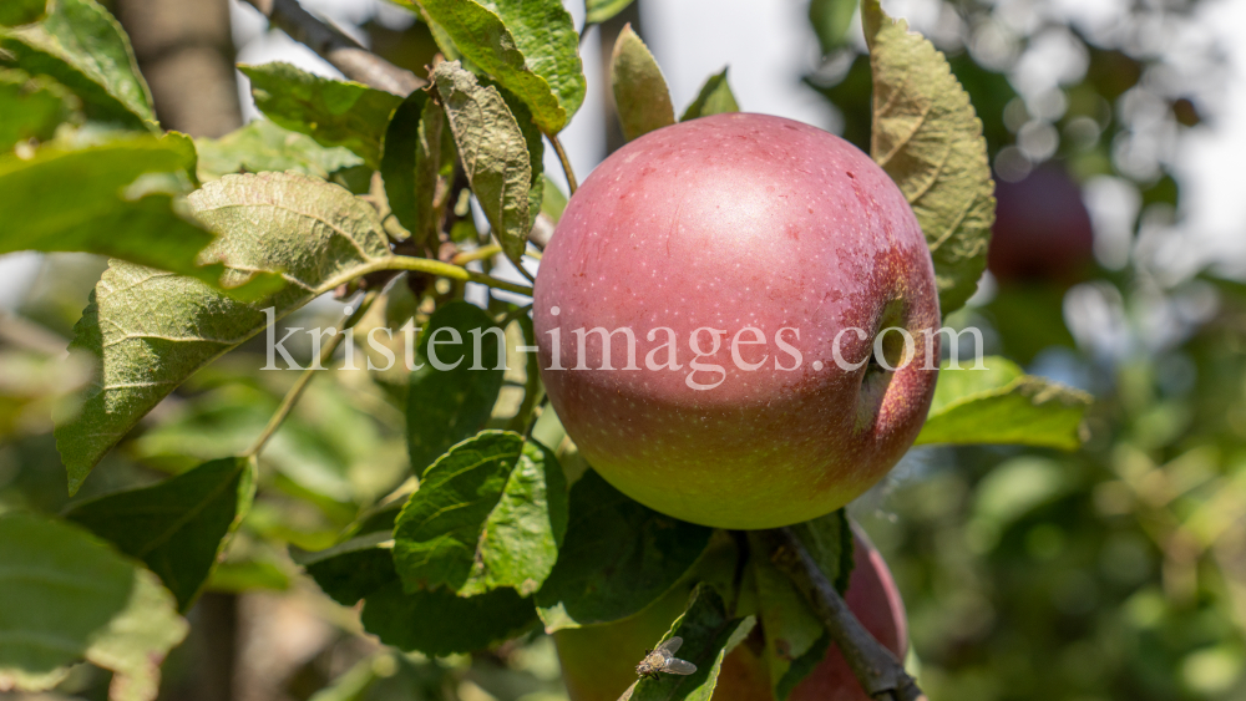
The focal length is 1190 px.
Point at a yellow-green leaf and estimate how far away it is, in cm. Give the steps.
Position in the image: (638, 87)
Endpoints: (624, 28), (649, 131)
Size in the image = √((649 − 624)² + (131 − 28)²) = 106 px
Real size ≈ 2.1 cm
Distance from the camera = focal length × real size ÷ size in the image = 1190 × 2.1 ÷ 106 = 23.6 cm
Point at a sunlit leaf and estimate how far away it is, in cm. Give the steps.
Position in the image: (206, 318)
Endpoints: (56, 430), (345, 191)
Size in the image = √((345 − 56)² + (430 − 191)²) = 375 px
Real size ≈ 6.3 cm
Distance from the camera = focal length × real size ÷ size in the image = 1190 × 6.3 ÷ 375 = 20.0 cm
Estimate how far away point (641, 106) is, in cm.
23.5
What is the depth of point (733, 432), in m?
0.194
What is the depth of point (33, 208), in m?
0.149
